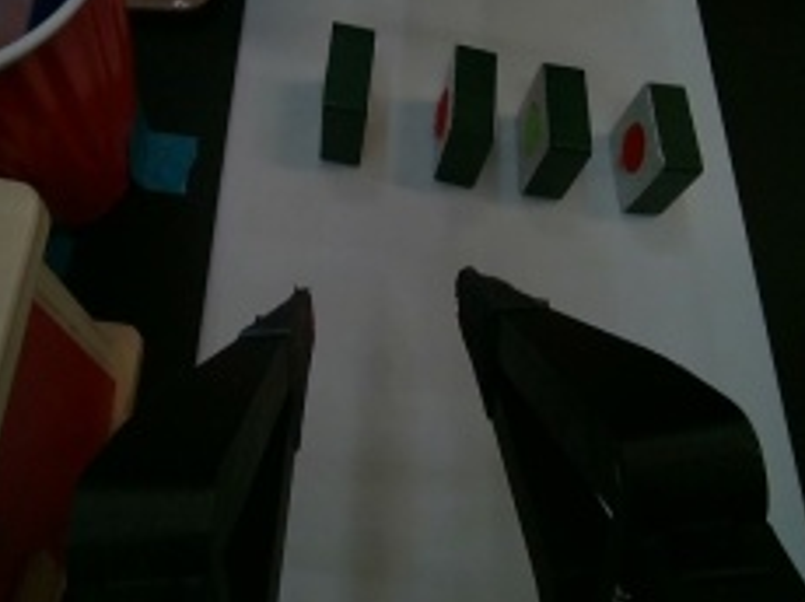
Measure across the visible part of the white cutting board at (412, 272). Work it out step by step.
Physical span ~ 26.2 cm
Edge pixels: (203, 317), (737, 203)
Apparent span = sqrt((737 - 203)**2 + (317 - 203)**2) = 546 px
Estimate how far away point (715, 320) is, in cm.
25.0
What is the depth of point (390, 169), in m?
0.255
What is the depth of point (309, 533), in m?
0.203
